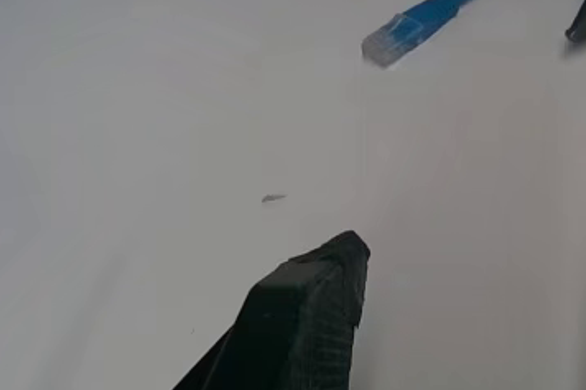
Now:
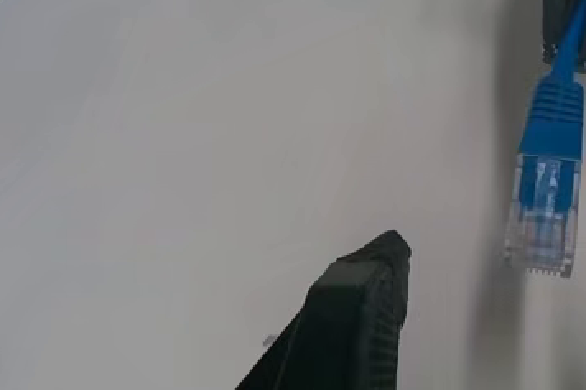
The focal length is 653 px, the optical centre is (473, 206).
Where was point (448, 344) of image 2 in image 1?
[392, 208]
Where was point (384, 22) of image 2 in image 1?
out of view
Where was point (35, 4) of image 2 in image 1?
out of view
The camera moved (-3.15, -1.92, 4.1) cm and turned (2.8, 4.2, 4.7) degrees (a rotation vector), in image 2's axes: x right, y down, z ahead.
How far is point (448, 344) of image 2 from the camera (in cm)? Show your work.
In image 1: (392, 208)
Lens distortion: small
Without the rotation = (392, 208) rotated by (-2.8, -4.2, -4.7) degrees = (344, 249)
Parallax in x = 344 − 448 = -104 px
Pixels from centre = 344 − 473 = -129 px
Depth = (focal length × move right − pixels from centre × move ahead) ÷ parallax = (653 × (-3.15) − (-129) × 4.1) ÷ (-104) = (-2056.95 − (-528.9)) ÷ (-104) = -1528.05 ÷ (-104) = 14.7 cm
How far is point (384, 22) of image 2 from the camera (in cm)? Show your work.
In image 1: out of view, so can't triangulate
Depth ≈ 22.7 cm
